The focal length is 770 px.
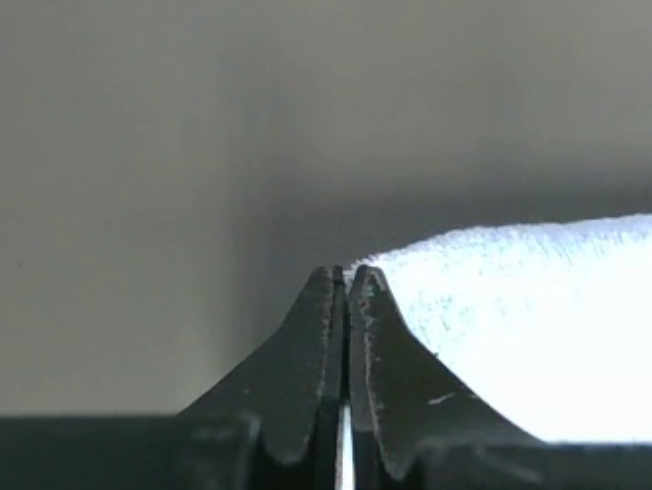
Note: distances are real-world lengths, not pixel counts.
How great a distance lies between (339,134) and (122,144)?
50 mm

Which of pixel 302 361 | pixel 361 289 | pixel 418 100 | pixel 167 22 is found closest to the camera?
pixel 302 361

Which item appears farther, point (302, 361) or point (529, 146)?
point (529, 146)

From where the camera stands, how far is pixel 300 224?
18.3 centimetres

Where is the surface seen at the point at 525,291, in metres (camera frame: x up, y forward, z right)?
(-0.010, 0.169, 0.044)

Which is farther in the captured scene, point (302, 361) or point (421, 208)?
point (421, 208)

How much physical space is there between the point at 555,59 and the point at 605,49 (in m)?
0.016

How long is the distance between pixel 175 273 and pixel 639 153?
0.427 feet

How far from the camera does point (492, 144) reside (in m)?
0.195

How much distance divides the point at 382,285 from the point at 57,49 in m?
0.087

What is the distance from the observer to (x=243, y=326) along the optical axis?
182 mm

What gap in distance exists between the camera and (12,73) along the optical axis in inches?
6.27

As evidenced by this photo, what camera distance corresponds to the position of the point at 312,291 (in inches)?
5.13

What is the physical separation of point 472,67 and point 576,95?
0.032m

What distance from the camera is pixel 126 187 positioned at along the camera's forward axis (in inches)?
6.67

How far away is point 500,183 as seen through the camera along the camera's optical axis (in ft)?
0.648

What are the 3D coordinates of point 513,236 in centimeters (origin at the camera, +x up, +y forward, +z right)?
(0.2, 17.4, 4.3)

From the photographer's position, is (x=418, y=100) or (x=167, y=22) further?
(x=418, y=100)

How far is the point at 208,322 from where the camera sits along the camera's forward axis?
7.06 inches

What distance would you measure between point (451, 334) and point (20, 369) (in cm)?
9.3

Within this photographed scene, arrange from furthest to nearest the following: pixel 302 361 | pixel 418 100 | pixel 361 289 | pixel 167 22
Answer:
pixel 418 100
pixel 167 22
pixel 361 289
pixel 302 361

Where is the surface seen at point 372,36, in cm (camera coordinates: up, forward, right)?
(5.0, 18.2, 1.1)

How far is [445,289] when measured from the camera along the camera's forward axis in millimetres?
163
